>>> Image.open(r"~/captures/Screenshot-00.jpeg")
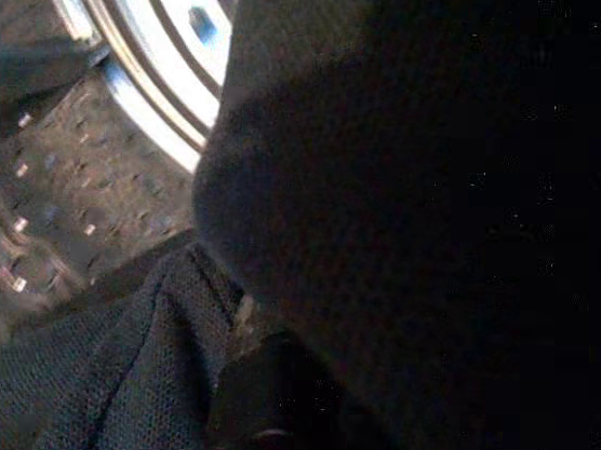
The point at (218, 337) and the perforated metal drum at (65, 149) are 0.284 m apart.
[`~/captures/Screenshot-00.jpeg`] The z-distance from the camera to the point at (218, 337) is 0.084 m.
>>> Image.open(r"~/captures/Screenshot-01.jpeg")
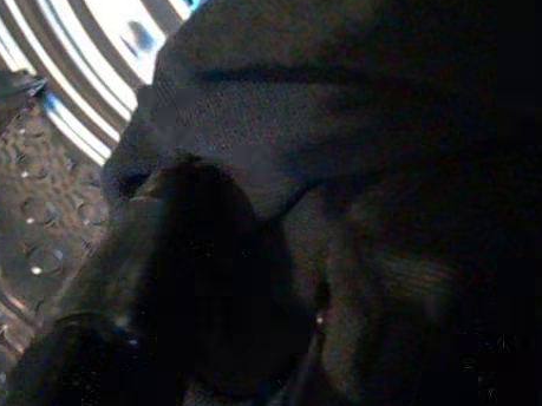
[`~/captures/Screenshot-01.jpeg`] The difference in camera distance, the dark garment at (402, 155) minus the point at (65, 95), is -0.333 m.
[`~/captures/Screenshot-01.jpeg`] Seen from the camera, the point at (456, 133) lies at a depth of 0.069 m.
